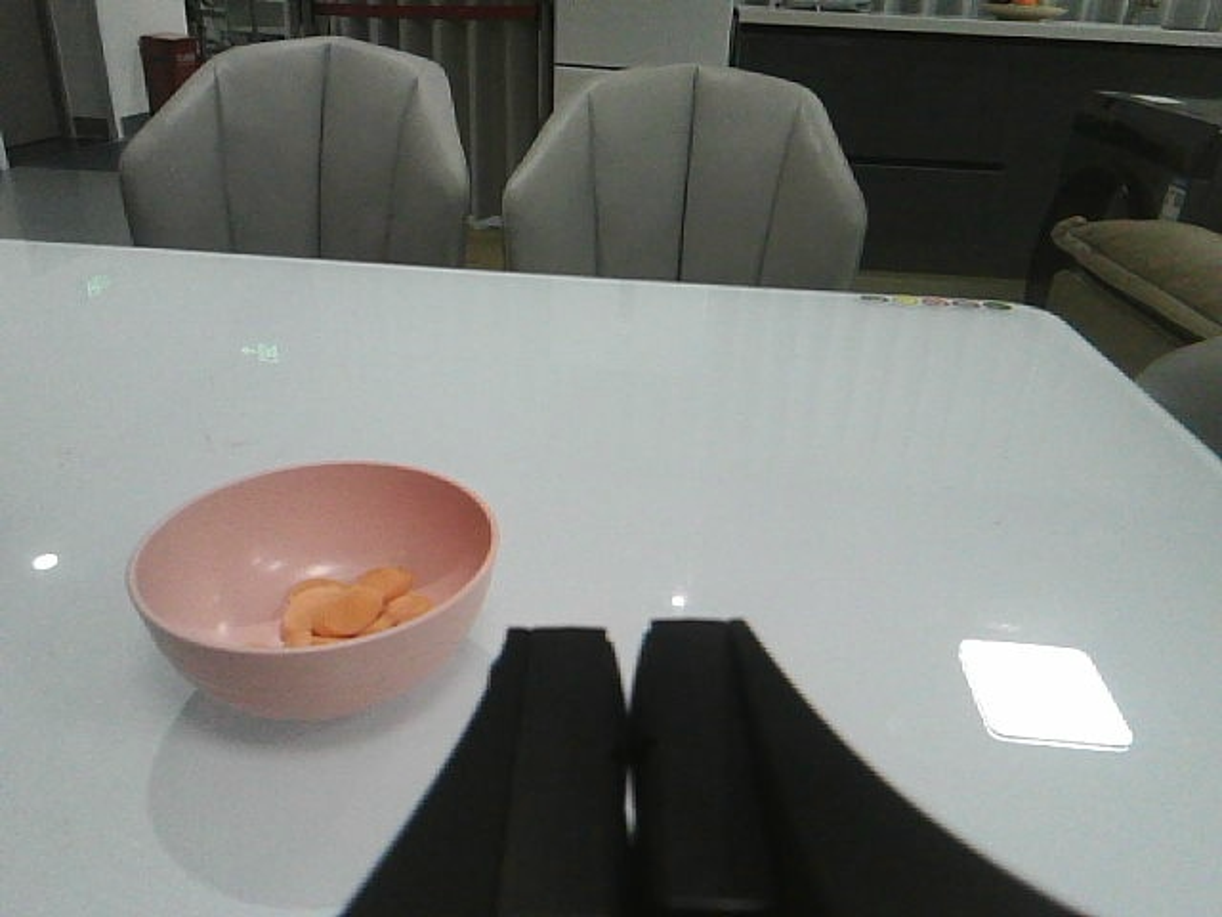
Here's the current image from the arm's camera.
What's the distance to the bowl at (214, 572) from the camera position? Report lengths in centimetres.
Somewhere near 37.0 centimetres.
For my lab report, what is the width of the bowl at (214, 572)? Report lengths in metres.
About 0.121 metres across.
